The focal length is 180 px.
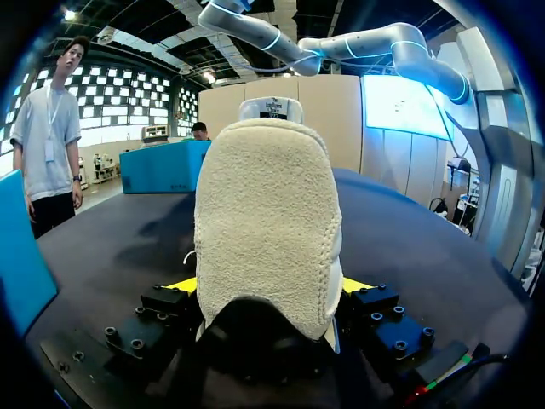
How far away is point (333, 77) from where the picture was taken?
5.650 feet

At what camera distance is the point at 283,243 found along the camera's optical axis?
70 millimetres

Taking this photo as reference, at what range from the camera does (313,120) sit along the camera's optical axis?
2007 mm

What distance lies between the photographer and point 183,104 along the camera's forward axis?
5328mm

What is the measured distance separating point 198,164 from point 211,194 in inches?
18.17

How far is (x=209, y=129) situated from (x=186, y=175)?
8.086 feet

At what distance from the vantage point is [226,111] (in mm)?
2325

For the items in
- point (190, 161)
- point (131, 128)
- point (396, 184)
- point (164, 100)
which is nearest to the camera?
point (190, 161)

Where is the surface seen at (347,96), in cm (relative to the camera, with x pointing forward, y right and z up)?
(176.4, 93.6, 138.0)

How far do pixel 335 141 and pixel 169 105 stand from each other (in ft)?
20.73

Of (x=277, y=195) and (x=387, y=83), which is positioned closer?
(x=277, y=195)

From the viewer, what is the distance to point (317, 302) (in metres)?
0.07

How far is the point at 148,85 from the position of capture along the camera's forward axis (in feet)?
13.64

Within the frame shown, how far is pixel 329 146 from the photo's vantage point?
2051mm

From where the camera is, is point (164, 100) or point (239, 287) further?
point (164, 100)

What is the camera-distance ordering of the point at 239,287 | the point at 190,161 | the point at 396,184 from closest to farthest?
the point at 239,287
the point at 190,161
the point at 396,184

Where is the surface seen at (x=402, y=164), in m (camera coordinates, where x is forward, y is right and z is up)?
(1.903, 1.770, 0.602)

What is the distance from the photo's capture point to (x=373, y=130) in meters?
1.80

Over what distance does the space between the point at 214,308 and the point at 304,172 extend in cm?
7.3

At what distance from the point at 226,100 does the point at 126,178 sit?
2.37 m

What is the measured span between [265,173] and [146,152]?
1.709ft

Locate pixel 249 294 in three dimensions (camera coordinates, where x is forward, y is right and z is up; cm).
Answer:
(6.9, -0.9, -3.6)

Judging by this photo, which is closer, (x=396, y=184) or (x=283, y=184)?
(x=283, y=184)
